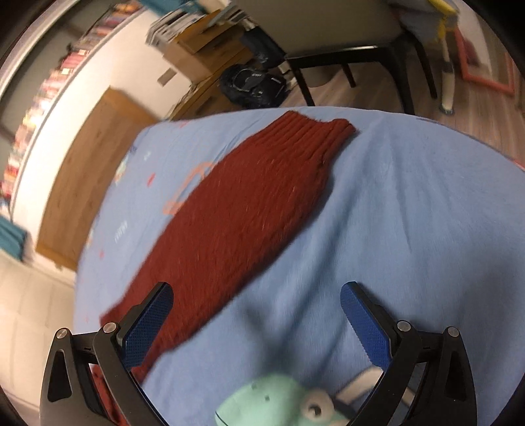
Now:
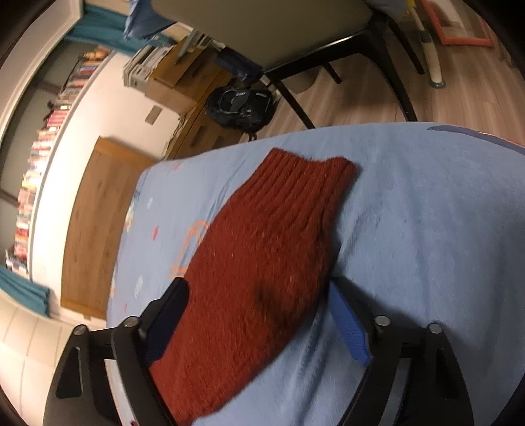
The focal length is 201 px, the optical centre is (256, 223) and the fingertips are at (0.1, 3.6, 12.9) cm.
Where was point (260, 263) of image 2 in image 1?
[266, 181]
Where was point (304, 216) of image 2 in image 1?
[310, 152]
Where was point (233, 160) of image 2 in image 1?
[247, 120]
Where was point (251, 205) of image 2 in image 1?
[263, 146]
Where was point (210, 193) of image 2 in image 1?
[220, 142]
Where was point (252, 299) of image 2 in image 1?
[253, 211]
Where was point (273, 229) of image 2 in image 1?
[282, 158]
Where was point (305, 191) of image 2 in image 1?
[313, 138]
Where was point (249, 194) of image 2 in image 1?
[261, 139]
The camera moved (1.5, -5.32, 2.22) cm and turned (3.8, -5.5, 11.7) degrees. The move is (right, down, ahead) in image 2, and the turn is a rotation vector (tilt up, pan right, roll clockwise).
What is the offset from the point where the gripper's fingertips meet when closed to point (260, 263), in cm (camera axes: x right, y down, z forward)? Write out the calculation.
Match in image 1: (266, 181)
Lens distortion: small
With the camera's turn undone = (266, 181) rotated by (-3.8, 5.5, -11.7) degrees = (278, 191)
Disparity in y = 191 − 263 = -72 px
Pixels from centre = 191 − 223 = -32 px
Depth = (focal length × move down − pixels from centre × move ahead) ÷ disparity = (201 × (-5.32) − (-32) × 2.22) ÷ (-72) = (-1069.32 − (-71.04)) ÷ (-72) = -998.28 ÷ (-72) = 13.9 cm
Right of the camera = (x − centre x) × depth ÷ focal length = (260 − 256) × 13.9 ÷ 201 = 0.3 cm
Down from the camera = (y − centre y) × depth ÷ focal length = (263 − 223) × 13.9 ÷ 201 = 2.8 cm
Offset = (right, down, depth) − fingertips = (0.3, 2.8, 13.9) − (0.1, 3.6, 12.9) = (0.2, -0.8, 1.0) cm
Would closing now pinch that exact spot? maybe
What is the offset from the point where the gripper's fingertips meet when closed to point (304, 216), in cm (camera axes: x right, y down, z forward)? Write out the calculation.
Match in image 1: (310, 152)
Lens distortion: too large to triangulate
Depth ≈ 13.9 cm
Right of the camera = (x − centre x) × depth ÷ focal length = (304 − 256) × 13.9 ÷ 201 = 3.3 cm
Down from the camera = (y − centre y) × depth ÷ focal length = (216 − 223) × 13.9 ÷ 201 = -0.5 cm
Offset = (right, down, depth) − fingertips = (3.3, -0.5, 13.9) − (0.1, 3.6, 12.9) = (3.2, -4.1, 1.0) cm
Would closing now pinch that exact spot? no
